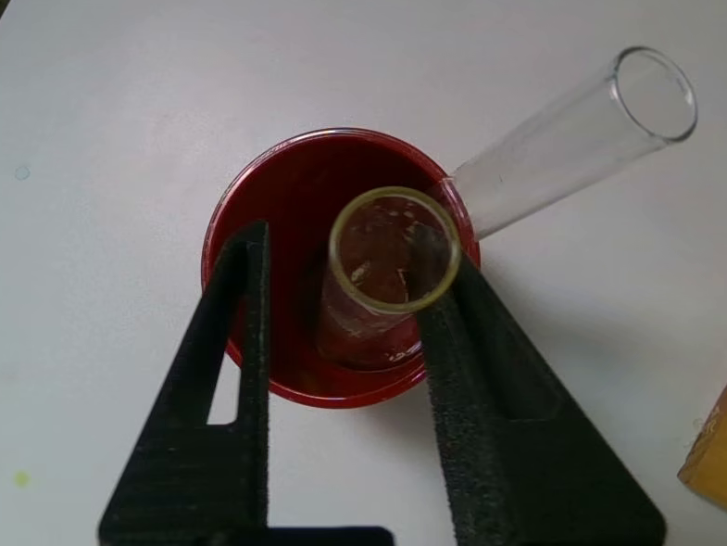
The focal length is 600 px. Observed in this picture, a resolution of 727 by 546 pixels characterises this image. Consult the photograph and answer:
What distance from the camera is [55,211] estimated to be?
29.3 cm

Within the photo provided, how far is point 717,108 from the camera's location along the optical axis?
0.258 m

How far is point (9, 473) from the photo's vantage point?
0.277 m

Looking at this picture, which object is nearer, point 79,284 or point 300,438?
point 300,438

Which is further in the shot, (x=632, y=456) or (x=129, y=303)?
(x=129, y=303)

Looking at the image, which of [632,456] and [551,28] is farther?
[551,28]

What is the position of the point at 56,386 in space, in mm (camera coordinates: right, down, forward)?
(-151, 56, 280)

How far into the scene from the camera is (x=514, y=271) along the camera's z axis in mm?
261

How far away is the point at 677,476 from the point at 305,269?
0.531 ft

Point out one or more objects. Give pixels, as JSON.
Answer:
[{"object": "emptied glass tube", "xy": [386, 276]}]

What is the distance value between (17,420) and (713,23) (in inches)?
14.31

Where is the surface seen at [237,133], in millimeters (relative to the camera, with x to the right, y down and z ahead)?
(-62, -68, 284)

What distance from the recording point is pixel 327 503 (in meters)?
0.256

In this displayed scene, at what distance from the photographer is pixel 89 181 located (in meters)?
0.292

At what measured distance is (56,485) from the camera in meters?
0.273

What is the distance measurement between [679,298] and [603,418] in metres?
0.056

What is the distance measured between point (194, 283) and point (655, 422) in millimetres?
202

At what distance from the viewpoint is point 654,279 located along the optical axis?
253mm
